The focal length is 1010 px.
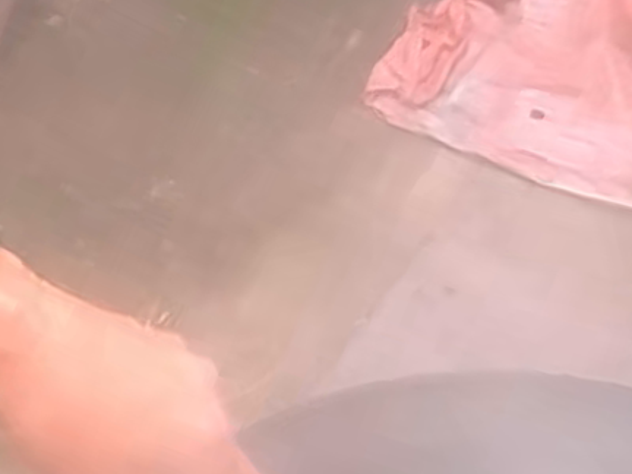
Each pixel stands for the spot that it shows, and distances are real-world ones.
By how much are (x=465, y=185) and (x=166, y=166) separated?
0.52 m

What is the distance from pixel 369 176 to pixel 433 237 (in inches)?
6.29

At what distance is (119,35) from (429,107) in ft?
1.94

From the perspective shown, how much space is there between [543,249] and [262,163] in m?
0.50

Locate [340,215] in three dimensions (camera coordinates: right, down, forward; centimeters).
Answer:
(3.8, -3.6, 169.6)

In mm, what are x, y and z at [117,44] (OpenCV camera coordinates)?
(-369, -358, 1839)

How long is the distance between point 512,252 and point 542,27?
0.40 meters

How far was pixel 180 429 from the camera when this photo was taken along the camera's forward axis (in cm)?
38.6

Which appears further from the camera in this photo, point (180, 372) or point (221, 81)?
point (221, 81)

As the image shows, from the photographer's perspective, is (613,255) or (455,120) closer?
(613,255)

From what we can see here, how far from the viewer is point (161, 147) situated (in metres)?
1.80

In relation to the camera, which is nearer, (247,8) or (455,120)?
(455,120)

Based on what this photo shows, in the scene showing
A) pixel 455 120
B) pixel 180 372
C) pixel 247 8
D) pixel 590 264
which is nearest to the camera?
pixel 180 372

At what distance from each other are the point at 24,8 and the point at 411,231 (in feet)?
2.69

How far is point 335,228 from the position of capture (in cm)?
169.0

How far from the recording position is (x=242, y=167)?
1.78m

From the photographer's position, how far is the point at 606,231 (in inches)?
61.09

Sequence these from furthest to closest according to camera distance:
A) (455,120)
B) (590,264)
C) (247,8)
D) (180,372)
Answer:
(247,8) > (455,120) > (590,264) > (180,372)

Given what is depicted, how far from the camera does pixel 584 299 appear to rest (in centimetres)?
151.2

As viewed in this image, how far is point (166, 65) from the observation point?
6.044ft

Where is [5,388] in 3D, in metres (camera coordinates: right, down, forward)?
(-0.112, 0.054, 0.360)

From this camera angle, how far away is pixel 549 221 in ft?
5.22

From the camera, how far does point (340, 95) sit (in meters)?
1.79
